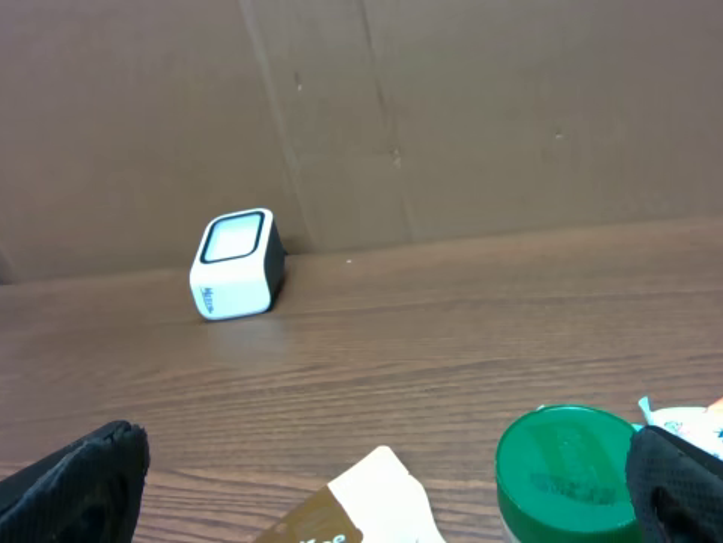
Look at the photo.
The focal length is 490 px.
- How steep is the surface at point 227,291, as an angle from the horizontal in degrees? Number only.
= 84
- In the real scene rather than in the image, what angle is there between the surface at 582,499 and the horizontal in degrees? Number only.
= 2
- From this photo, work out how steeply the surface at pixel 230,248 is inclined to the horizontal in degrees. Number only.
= 19
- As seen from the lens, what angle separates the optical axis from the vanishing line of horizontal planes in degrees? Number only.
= 25
